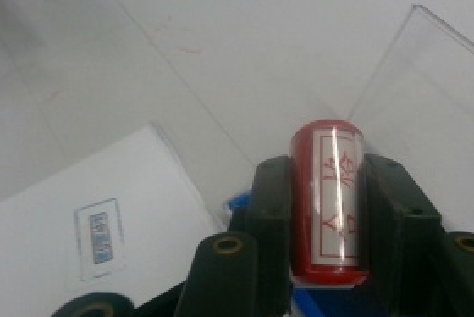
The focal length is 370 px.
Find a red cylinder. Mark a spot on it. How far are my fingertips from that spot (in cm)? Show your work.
Where the fingertips would meet: at (322, 194), depth ≈ 11.2 cm
Red cylinder: at (325, 200), depth ≈ 9.1 cm
Ahead = object depth - fingertip depth = 9.1 - 11.2 = -2.1 cm
Right of the fingertips ≈ -0.1 cm
Down from the fingertips ≈ 0.0 cm
Total distance = √(ahead² + right² + down²) = √((-2.1)² + (-0.1)² + 0.0²) = 2.1 cm
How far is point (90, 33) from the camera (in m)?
0.29
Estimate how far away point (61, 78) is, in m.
0.26
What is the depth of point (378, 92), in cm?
26.1
